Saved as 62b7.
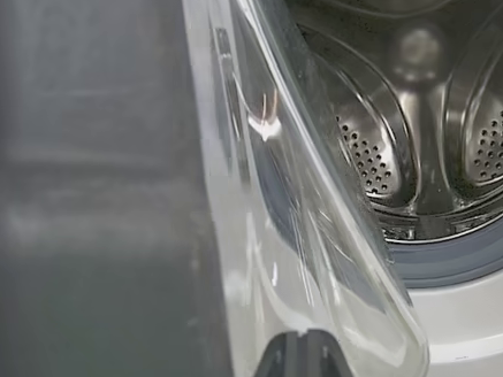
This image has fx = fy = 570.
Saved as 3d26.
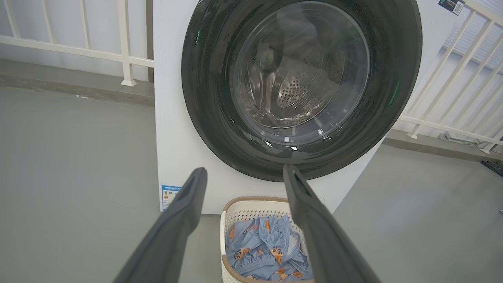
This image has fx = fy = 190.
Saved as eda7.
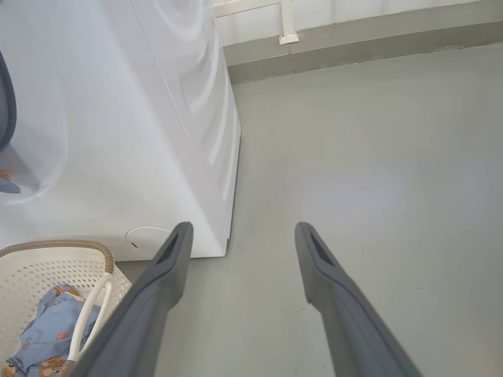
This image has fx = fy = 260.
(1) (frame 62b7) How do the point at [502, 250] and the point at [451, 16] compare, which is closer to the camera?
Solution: the point at [502, 250]
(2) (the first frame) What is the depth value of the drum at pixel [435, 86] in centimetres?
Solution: 73.9 cm
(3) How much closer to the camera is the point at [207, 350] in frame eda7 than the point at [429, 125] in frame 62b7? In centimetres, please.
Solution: 38.3 cm
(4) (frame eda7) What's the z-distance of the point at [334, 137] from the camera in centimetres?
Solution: 66.7 cm
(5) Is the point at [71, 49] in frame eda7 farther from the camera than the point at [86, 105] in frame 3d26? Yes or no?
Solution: no
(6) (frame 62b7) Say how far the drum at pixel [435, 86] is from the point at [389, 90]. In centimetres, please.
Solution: 6.0 cm
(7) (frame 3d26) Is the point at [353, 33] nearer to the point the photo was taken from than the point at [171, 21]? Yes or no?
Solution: no
